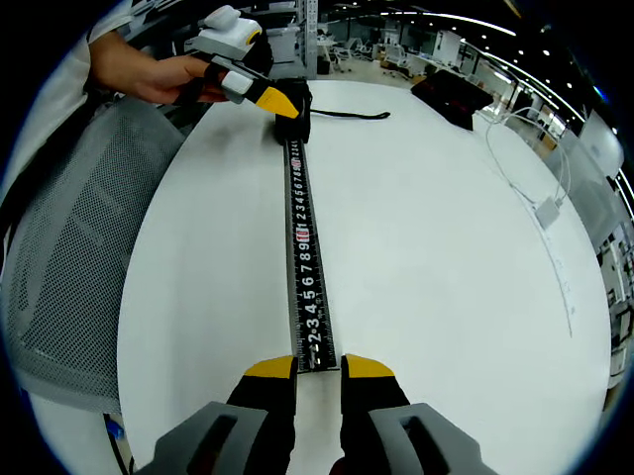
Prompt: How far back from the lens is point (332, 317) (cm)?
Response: 15 cm

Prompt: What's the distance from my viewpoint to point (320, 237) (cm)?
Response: 18 cm

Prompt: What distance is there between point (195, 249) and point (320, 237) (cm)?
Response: 12 cm

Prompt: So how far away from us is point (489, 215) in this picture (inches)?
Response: 8 in

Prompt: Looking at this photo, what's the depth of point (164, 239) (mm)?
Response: 174 mm

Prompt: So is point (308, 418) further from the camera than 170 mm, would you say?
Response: no

